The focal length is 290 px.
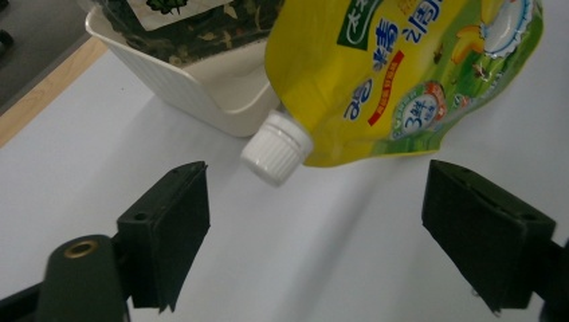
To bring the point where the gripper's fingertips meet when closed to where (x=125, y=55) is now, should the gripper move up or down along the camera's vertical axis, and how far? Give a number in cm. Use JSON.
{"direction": "up", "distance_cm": 8.5}

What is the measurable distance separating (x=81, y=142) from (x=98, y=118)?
0.03 metres

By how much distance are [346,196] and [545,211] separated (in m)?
0.14

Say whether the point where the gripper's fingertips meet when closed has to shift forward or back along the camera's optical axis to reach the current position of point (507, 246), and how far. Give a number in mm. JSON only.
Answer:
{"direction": "back", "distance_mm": 51}

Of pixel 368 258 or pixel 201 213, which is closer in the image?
pixel 201 213

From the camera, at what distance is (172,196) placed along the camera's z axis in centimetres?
7.6

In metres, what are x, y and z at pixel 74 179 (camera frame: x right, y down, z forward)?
(-0.195, 0.017, 0.267)

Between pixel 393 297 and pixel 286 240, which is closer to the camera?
pixel 393 297

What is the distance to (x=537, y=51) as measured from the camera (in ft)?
0.87

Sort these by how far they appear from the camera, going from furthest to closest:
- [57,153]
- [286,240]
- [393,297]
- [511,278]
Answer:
[57,153] → [286,240] → [393,297] → [511,278]

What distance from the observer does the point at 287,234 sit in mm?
222

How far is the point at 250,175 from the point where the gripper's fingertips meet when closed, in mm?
139

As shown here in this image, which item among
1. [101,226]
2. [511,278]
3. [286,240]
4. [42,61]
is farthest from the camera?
[42,61]

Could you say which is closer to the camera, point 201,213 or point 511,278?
point 511,278

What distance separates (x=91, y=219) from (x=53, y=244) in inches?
1.41

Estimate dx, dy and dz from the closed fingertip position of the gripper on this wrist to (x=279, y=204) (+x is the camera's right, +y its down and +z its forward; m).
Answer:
(-0.014, 0.027, 0.119)

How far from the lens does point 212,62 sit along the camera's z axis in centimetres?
30.3

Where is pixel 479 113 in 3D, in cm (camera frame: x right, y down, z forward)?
(16.6, -4.1, 24.6)

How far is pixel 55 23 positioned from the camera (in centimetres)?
138.9

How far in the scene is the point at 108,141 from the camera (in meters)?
0.28

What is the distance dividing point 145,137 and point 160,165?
3.7 cm

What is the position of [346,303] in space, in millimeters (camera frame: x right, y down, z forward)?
(42, 97, 196)

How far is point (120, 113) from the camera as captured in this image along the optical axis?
29.5 cm

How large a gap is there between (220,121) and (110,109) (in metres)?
0.14

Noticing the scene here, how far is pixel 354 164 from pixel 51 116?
31.5cm

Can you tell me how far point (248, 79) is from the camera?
28.8 centimetres

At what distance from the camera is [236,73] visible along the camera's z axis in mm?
294
